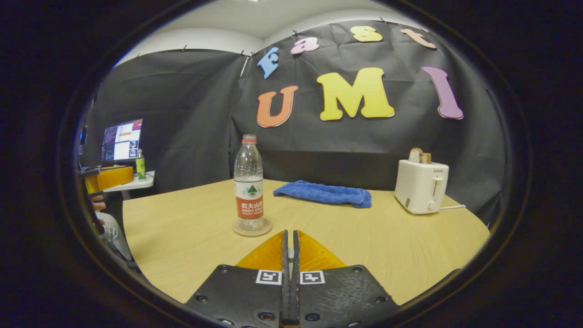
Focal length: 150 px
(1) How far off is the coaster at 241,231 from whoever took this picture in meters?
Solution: about 0.271 m
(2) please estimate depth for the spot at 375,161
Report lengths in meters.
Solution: about 0.540 m
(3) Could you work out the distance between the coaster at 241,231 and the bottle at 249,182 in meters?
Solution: about 0.128 m
